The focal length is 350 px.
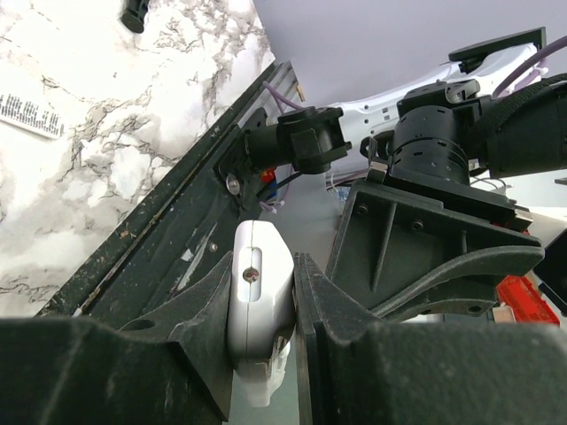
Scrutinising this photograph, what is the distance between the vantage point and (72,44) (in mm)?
296

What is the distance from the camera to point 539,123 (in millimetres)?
213

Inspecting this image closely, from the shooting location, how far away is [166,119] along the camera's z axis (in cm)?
39.0

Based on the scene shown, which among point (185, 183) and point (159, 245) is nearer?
point (159, 245)

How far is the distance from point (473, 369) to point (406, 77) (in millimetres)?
760

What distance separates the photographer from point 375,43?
665 millimetres

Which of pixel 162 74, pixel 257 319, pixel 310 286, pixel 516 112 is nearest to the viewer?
pixel 257 319

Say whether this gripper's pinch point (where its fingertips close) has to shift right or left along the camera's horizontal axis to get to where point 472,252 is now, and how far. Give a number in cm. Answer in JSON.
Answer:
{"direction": "right", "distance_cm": 9.7}

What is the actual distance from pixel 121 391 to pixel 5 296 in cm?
26.5

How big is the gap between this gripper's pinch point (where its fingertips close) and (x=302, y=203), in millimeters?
564

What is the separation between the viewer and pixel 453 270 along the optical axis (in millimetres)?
167

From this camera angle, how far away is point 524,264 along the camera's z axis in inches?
6.75

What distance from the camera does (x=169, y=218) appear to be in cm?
37.6

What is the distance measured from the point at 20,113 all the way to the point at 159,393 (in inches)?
11.71

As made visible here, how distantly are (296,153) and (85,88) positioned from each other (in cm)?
25.5

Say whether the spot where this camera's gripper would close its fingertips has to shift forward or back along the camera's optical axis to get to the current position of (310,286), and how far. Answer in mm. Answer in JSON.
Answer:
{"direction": "back", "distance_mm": 48}

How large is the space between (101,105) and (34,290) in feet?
0.56

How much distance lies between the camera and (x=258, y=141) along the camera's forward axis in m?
0.51

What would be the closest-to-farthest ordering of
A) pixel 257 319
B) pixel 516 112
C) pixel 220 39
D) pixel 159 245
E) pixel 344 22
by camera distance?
1. pixel 257 319
2. pixel 516 112
3. pixel 159 245
4. pixel 220 39
5. pixel 344 22

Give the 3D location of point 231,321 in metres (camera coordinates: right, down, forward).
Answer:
(-0.012, 0.023, 0.076)

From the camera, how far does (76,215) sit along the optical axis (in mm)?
280

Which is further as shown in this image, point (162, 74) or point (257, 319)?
point (162, 74)

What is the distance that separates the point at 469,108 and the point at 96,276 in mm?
329

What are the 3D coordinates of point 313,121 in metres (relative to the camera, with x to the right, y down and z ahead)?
(0.035, -0.123, 0.448)

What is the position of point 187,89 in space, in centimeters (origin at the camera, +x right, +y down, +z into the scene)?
(-12.2, -15.7, 42.9)

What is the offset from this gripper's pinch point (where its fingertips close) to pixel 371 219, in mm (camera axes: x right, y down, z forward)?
(52, -17, 35)

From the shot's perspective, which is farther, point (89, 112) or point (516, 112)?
point (89, 112)
